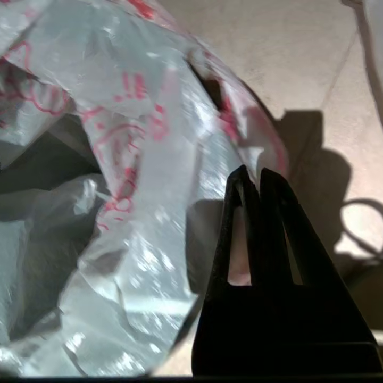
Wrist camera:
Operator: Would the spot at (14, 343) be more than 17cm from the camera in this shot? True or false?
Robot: true
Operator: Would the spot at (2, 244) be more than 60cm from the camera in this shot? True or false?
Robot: false
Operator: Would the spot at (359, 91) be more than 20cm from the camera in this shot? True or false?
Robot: true
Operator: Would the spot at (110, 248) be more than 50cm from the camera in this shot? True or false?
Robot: false
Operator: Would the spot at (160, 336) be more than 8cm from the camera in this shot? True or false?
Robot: true
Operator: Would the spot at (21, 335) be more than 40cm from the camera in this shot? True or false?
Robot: false
